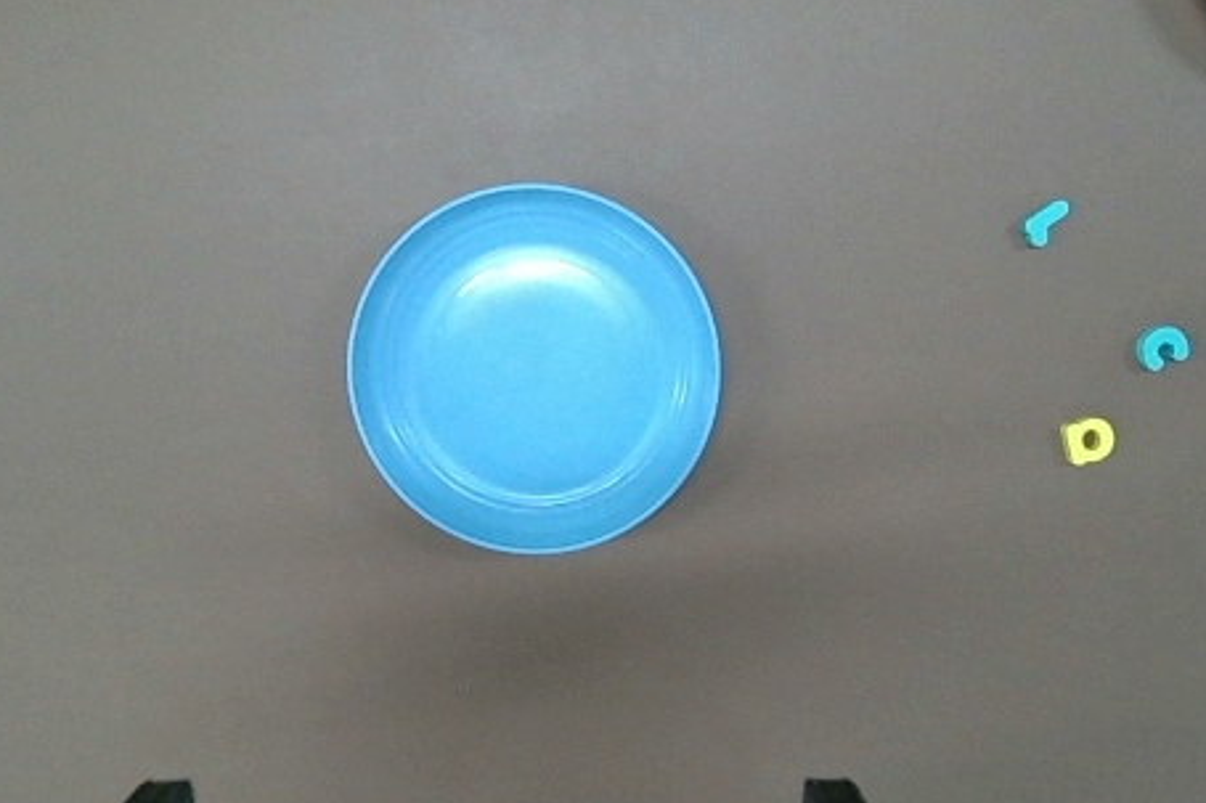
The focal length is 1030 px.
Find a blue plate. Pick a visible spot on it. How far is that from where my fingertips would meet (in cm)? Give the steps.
Where the fingertips would meet: at (503, 802), depth: about 16.4 cm
Blue plate: at (536, 369), depth: about 55.9 cm
Forward = object depth - fingertip depth = 55.9 - 16.4 = 39.5 cm
Right of the fingertips: about -0.6 cm
Down from the fingertips: about -8.7 cm
Straight-line distance = sqrt(forward^2 + right^2 + down^2) = sqrt(39.5^2 + (-0.6)^2 + (-8.7)^2) = 40.5 cm
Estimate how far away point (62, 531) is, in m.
0.581
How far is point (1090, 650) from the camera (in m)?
0.583
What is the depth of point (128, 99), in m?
0.547
